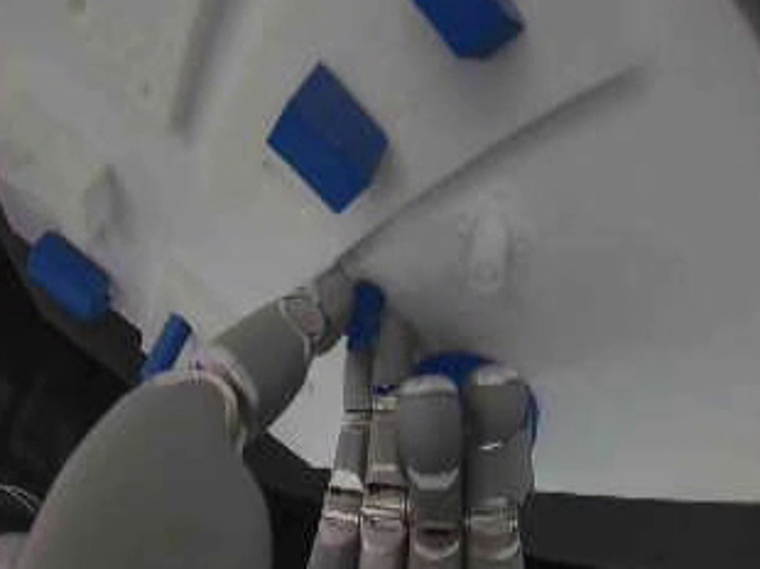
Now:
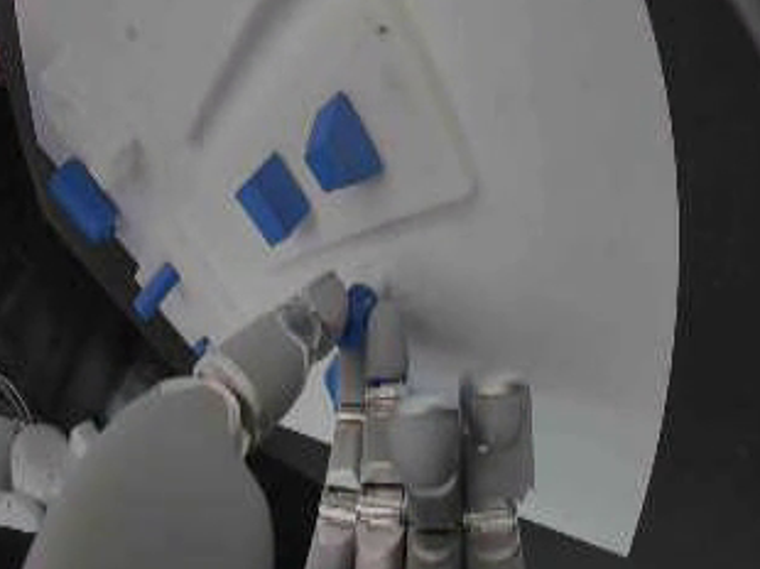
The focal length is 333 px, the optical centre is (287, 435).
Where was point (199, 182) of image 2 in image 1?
[199, 185]
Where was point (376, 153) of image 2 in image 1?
[509, 0]
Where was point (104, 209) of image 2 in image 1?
[91, 277]
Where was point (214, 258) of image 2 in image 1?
[233, 289]
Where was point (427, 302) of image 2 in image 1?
[568, 248]
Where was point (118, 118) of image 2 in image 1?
[83, 143]
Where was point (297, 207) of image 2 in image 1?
[368, 141]
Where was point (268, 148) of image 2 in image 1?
[305, 63]
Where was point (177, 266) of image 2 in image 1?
[186, 315]
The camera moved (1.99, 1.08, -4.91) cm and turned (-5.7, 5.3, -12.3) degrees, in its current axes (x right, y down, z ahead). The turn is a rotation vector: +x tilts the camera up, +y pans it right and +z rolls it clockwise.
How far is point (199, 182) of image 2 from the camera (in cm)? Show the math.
Same point in image 1: (199, 185)
Lens distortion: too large to triangulate
Depth ≈ 14.8 cm
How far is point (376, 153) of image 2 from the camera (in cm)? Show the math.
Same point in image 1: (509, 0)
Lens distortion: too large to triangulate
Depth ≈ 7.6 cm
